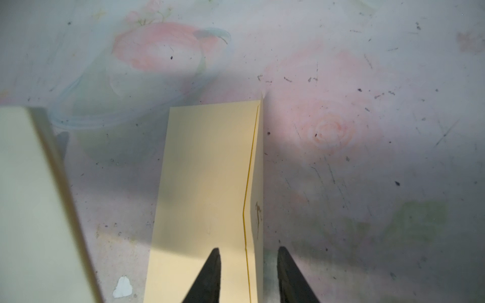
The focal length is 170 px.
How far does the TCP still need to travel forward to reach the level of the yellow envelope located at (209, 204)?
I'd say 7cm.

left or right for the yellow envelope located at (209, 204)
left

